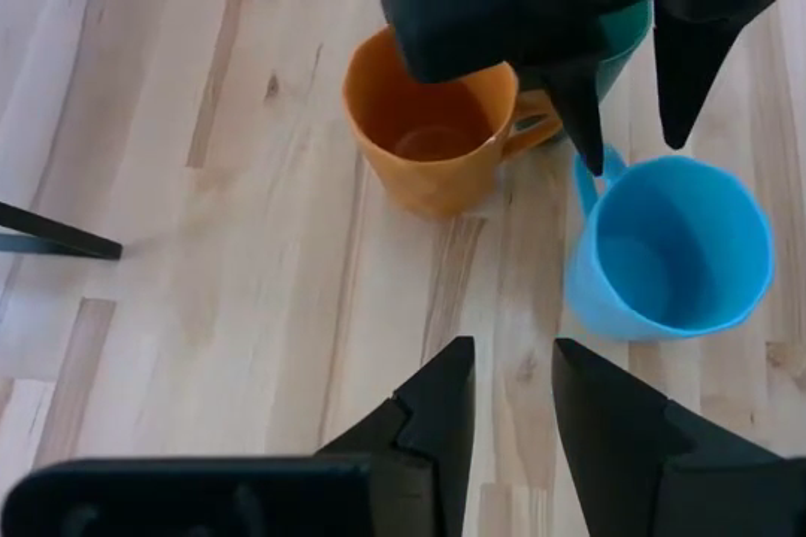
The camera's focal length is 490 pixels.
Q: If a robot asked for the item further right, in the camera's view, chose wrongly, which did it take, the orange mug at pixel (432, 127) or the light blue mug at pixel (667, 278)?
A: The orange mug.
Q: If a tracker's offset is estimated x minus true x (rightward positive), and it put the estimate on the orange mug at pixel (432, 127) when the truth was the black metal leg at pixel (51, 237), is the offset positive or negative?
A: Positive.
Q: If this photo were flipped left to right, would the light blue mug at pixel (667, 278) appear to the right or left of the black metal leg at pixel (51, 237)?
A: Left.
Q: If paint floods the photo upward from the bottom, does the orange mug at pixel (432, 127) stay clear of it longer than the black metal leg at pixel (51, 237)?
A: Yes.
